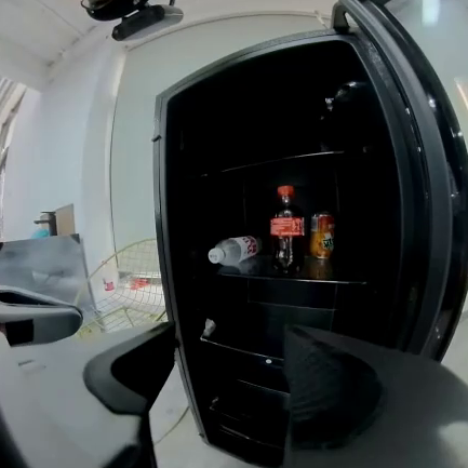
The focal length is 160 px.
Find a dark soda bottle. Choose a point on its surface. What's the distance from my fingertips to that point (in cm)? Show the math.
Where the fingertips would meet: pixel (214, 322), depth ≈ 10.7 cm
Dark soda bottle: pixel (289, 221), depth ≈ 26.5 cm
Forward = object depth - fingertip depth = 26.5 - 10.7 = 15.8 cm
Right of the fingertips ≈ 11.6 cm
Down from the fingertips ≈ -9.5 cm
Total distance = √(forward² + right² + down²) = √(15.8² + 11.6² + (-9.5)²) = 21.8 cm
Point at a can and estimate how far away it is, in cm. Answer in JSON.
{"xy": [322, 221], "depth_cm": 36.3}
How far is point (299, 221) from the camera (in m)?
0.27
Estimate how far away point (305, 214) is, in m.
0.43
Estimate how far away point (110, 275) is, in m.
0.95
